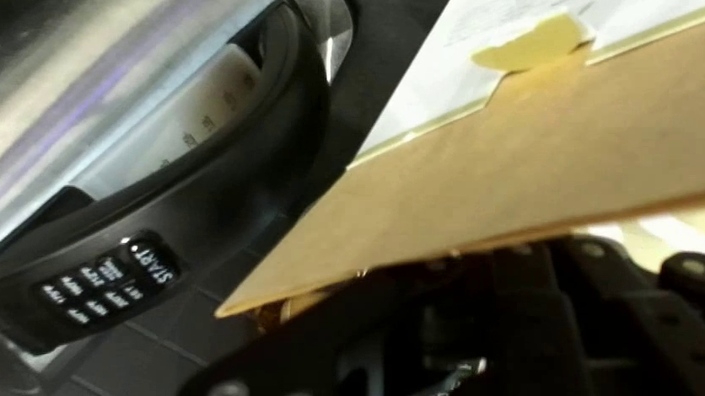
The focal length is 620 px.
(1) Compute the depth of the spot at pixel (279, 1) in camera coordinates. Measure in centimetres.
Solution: I'd say 33.7 cm.
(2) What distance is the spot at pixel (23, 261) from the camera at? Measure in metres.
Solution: 0.223 m.
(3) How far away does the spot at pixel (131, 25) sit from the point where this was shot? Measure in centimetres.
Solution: 30.5 cm or so.
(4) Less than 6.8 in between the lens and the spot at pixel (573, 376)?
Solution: Yes
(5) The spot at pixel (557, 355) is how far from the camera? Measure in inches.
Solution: It's 3.5 in away.
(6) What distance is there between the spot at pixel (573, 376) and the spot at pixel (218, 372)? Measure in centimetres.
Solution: It's about 5.1 cm.
